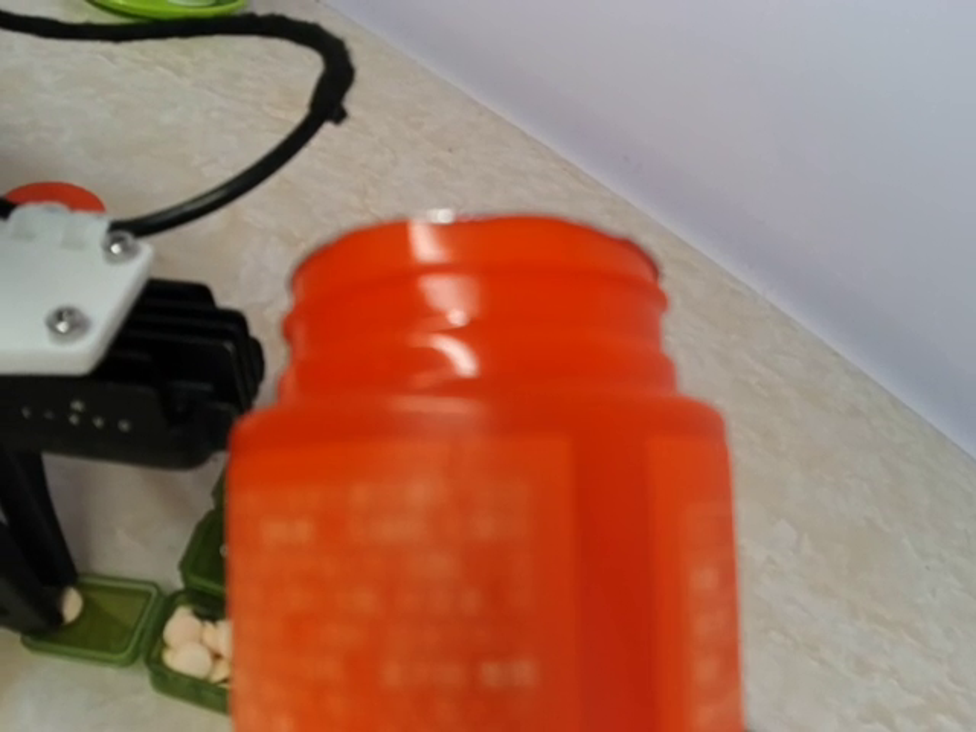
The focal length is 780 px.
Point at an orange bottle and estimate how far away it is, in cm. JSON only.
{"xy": [479, 499], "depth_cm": 5.6}
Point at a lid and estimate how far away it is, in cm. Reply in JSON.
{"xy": [107, 633], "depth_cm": 20.4}
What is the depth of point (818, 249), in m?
0.53
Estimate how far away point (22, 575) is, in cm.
18.2
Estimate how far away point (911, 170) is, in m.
0.47
